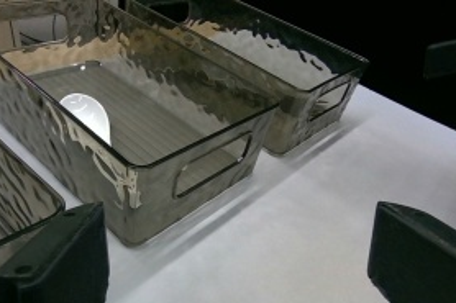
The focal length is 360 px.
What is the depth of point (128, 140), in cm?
33.5
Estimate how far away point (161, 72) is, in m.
0.369
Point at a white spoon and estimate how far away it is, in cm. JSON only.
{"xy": [84, 107], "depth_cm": 32.4}
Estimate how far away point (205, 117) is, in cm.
35.3
